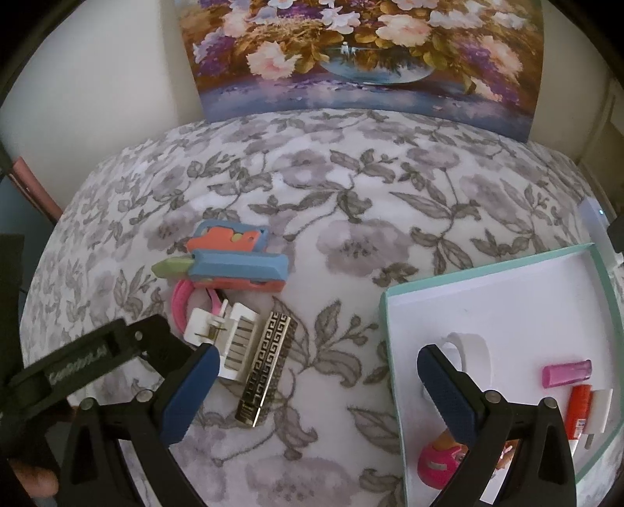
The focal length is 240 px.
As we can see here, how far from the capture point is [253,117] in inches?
13.07

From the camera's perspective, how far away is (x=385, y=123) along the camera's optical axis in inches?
10.94

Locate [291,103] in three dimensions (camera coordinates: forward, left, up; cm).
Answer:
(31.6, 3.9, 27.8)

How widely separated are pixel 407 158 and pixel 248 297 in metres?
0.23

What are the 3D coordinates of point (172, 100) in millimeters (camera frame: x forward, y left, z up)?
(361, 324, 394)

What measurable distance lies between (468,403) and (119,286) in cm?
32.1

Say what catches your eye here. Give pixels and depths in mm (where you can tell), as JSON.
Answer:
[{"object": "black-and-gold patterned bar", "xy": [267, 374], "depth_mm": 140}, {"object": "pink band", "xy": [180, 308]}, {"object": "mint-rimmed white tray", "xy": [507, 296], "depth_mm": 153}, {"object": "bed", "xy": [351, 187], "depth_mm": 225}]

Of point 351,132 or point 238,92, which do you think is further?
point 238,92

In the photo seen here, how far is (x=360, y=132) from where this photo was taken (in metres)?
0.27

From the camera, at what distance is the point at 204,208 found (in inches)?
9.38

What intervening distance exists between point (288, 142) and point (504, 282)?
28.9cm

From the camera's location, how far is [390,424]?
0.436 ft

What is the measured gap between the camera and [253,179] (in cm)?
24.9

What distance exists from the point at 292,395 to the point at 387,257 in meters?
0.13

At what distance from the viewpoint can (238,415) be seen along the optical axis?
12.9cm

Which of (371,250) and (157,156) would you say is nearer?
(371,250)

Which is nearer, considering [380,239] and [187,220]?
[380,239]

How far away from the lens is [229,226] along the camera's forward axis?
20.1cm
